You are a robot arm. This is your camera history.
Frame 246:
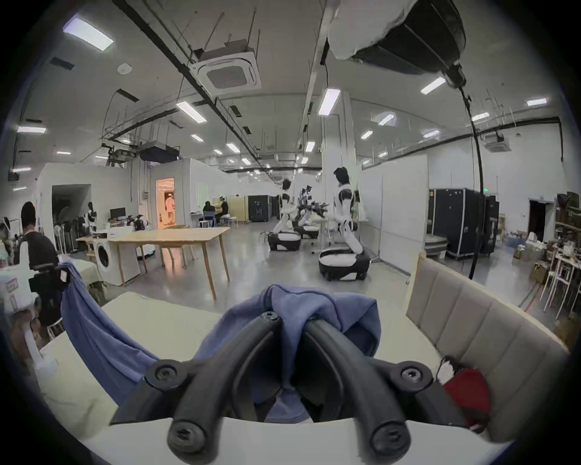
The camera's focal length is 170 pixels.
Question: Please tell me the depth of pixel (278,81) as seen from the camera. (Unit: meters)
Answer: 4.05

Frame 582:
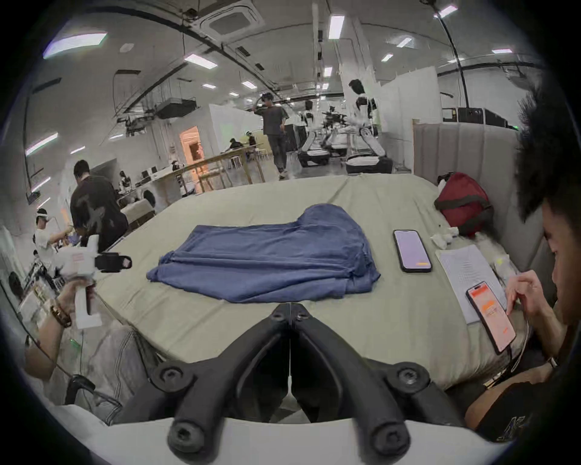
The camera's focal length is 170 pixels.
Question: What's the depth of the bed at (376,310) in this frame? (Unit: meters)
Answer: 0.27

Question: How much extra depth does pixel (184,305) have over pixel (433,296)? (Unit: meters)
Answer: 0.09

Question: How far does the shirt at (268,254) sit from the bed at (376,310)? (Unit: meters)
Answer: 0.30

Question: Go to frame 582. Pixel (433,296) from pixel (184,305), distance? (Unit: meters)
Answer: 0.55

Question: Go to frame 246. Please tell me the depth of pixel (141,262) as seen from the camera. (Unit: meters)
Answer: 2.62

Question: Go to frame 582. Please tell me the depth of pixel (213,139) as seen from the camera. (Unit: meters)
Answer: 5.95

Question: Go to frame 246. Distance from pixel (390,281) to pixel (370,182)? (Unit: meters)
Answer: 1.96

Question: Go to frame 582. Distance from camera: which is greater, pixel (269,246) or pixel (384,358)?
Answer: pixel (269,246)

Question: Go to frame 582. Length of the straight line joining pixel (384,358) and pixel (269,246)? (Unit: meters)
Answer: 0.39

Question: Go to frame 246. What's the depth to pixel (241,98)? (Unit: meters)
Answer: 4.87

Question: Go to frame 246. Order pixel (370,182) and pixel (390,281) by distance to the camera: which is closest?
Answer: pixel (390,281)

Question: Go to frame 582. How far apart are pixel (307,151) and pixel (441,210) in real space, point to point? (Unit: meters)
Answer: 3.54

